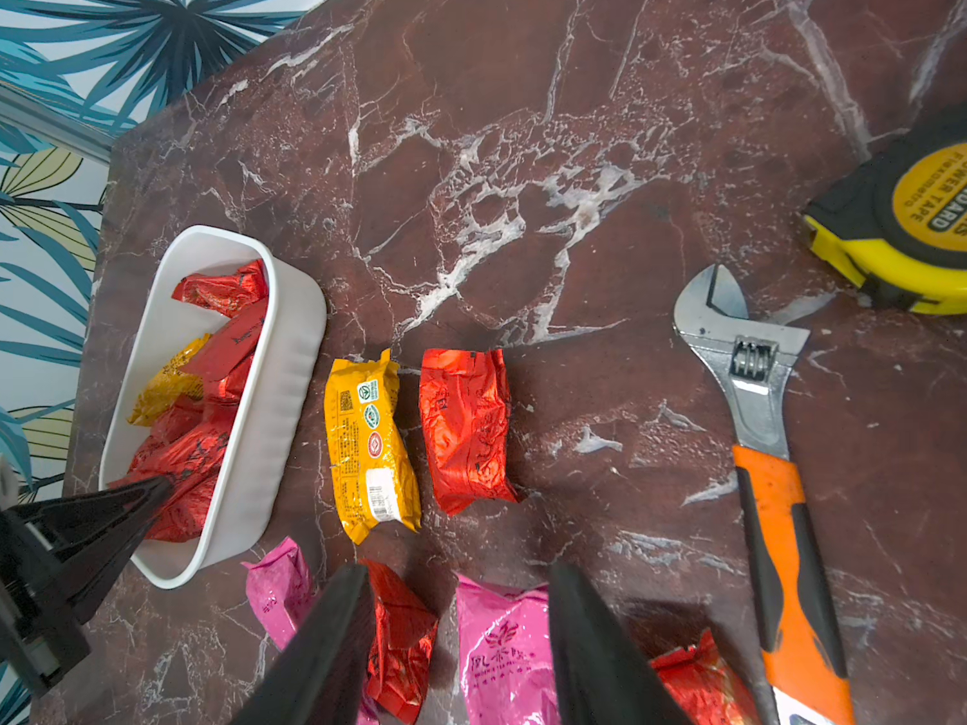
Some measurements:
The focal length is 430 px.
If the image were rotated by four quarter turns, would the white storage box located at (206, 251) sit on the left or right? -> Left
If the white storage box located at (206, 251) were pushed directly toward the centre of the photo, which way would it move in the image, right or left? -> Right
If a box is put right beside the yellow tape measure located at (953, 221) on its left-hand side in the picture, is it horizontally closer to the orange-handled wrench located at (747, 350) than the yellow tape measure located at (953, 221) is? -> Yes
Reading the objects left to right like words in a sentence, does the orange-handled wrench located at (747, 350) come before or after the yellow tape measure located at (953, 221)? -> Before
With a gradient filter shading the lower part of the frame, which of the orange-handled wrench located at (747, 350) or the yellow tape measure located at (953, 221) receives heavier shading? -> The orange-handled wrench
